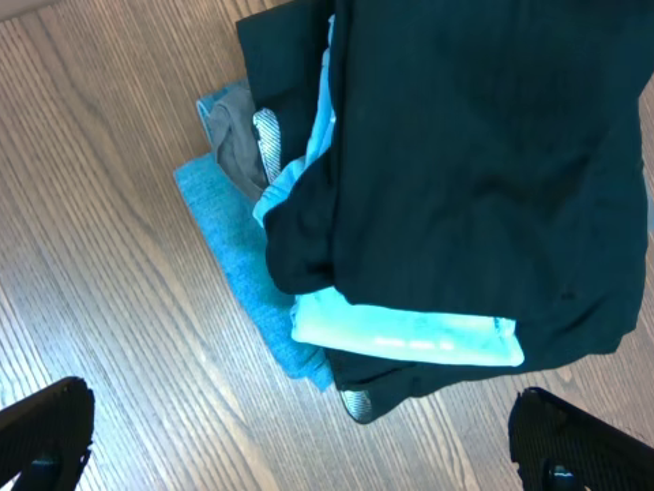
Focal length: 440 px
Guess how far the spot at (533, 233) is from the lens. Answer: Looks like 26.3 cm.
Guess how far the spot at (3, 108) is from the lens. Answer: Looks like 32.4 cm.
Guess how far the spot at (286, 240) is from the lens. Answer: Looks like 25.0 cm.
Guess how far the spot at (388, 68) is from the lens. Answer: Looks like 21.9 cm.
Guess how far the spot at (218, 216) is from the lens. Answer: Looks like 31.2 cm.
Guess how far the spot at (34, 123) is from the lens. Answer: Looks like 32.9 cm.
